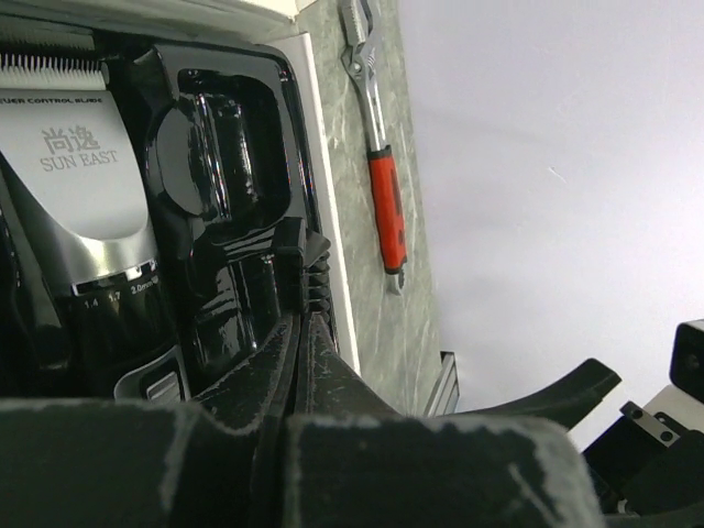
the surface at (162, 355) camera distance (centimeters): 12.9
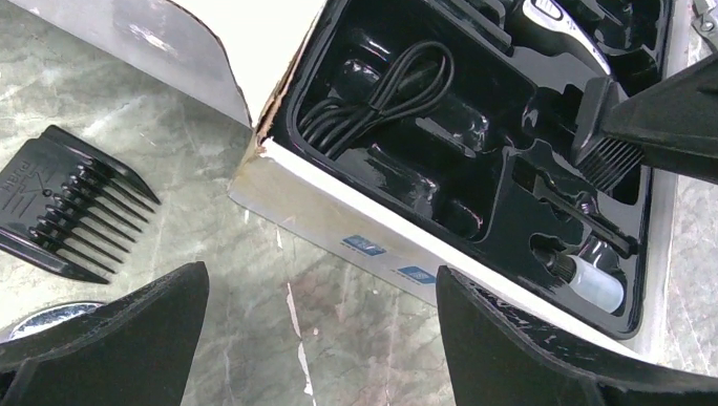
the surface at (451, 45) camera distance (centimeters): 22.9
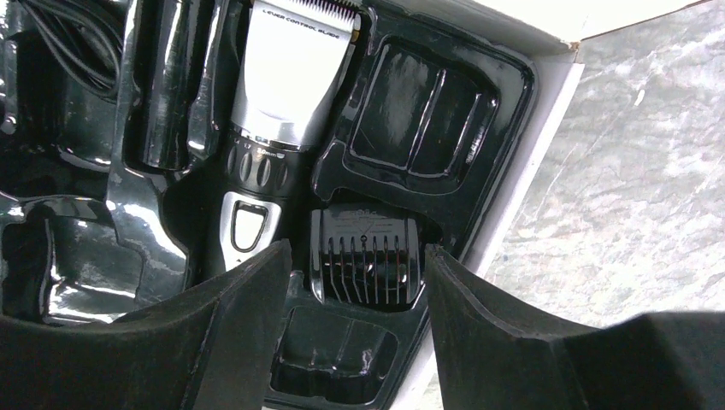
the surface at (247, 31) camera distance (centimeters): 14.0
